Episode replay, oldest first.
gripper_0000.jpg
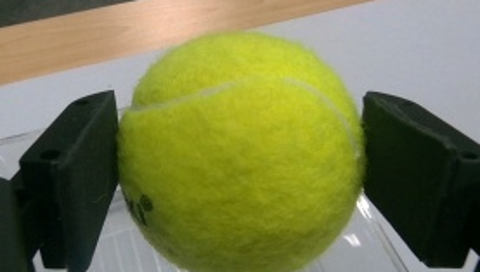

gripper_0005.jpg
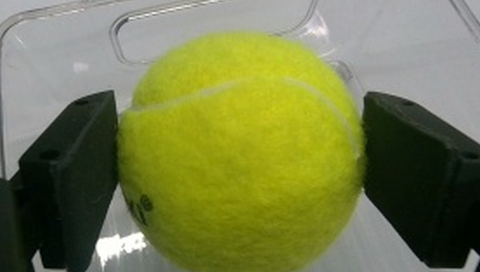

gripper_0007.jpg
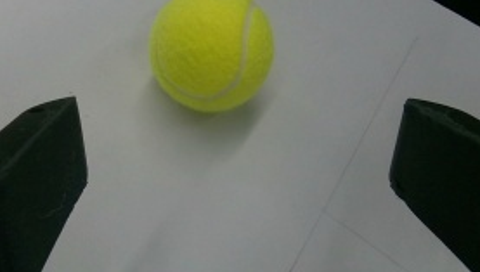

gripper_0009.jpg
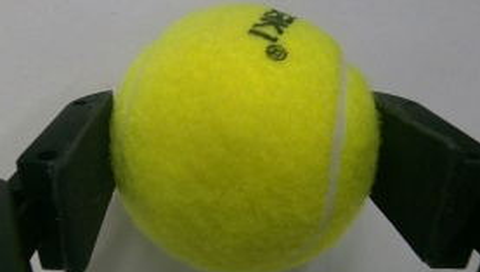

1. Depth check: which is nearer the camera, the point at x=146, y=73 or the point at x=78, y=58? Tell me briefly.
The point at x=146, y=73 sits closer.
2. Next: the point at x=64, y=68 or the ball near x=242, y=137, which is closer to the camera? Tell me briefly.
Looks like the ball near x=242, y=137.
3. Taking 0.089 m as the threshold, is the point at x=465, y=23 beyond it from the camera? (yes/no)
Yes
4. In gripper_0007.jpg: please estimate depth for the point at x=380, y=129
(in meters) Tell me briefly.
0.255 m from the camera.
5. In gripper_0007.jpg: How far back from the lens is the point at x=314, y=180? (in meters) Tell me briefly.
It's 0.220 m away.
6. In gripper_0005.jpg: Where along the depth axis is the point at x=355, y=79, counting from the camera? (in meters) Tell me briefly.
0.212 m from the camera.
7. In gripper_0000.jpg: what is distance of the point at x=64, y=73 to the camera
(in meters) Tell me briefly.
It's roughly 0.305 m from the lens.
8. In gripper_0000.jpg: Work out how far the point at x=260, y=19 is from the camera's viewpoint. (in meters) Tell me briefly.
0.394 m from the camera.
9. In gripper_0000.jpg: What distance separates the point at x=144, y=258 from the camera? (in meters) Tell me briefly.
Around 0.216 m.
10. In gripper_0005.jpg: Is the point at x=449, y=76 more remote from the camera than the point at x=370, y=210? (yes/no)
Yes
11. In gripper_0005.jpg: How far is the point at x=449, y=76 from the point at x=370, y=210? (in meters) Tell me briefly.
That's roughly 0.095 m.
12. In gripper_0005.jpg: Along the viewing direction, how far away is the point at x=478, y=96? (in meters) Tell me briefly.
0.212 m or so.
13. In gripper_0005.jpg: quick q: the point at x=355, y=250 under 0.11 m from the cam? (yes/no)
No
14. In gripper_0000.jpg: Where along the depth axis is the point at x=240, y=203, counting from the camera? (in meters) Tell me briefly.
Somewhere near 0.070 m.
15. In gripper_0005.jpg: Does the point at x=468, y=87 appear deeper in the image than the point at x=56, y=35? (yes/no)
Yes
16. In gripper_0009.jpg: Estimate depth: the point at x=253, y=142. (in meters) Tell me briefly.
Close to 0.061 m.
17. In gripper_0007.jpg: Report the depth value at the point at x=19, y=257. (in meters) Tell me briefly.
0.068 m, roughly.
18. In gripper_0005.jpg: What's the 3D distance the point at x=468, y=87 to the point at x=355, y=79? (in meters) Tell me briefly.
That's roughly 0.062 m.
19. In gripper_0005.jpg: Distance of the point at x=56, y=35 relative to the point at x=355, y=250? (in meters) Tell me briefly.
Looks like 0.155 m.
